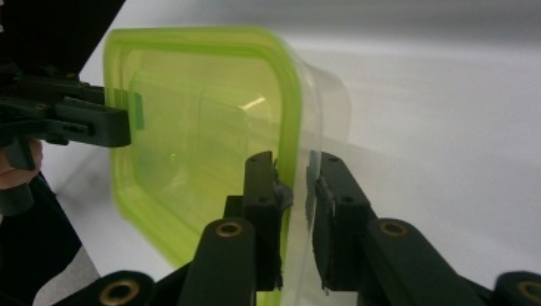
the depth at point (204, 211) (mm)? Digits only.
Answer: 197
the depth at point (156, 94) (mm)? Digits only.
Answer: 183
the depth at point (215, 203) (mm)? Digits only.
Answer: 190
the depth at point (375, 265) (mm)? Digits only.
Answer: 64
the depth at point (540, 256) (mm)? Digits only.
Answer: 111
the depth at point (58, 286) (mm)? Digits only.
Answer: 1541
